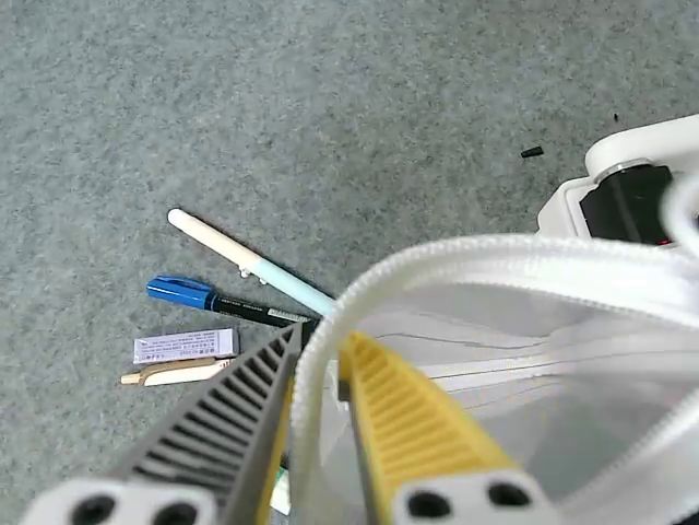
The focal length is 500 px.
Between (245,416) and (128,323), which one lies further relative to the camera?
(128,323)

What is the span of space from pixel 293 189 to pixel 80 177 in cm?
14.5

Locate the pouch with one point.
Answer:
(513, 329)

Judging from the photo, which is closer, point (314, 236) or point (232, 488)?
point (232, 488)

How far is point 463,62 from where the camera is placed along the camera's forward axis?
333 millimetres

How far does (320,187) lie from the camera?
0.32 metres

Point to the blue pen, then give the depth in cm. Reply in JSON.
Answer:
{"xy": [220, 299], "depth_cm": 29.9}

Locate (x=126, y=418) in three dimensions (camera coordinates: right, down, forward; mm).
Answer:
(-124, 95, 293)

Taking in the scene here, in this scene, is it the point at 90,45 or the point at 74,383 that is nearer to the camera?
the point at 74,383

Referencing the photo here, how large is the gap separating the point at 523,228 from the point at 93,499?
0.28 meters

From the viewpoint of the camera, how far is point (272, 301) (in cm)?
30.3

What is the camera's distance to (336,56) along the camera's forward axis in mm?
342

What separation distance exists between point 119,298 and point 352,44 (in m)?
0.23

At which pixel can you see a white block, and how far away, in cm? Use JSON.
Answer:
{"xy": [187, 346], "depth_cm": 28.6}

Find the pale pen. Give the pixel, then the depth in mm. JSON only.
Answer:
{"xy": [246, 264], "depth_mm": 305}

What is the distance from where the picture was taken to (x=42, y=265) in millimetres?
322

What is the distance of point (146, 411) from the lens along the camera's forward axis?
0.29 meters

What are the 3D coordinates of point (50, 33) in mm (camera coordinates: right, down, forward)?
(-212, -165, 368)

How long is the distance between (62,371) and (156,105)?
0.601ft

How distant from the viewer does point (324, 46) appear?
34.5cm

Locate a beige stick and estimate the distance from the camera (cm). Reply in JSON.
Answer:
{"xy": [176, 375], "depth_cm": 28.9}

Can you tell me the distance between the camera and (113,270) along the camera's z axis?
0.32 metres
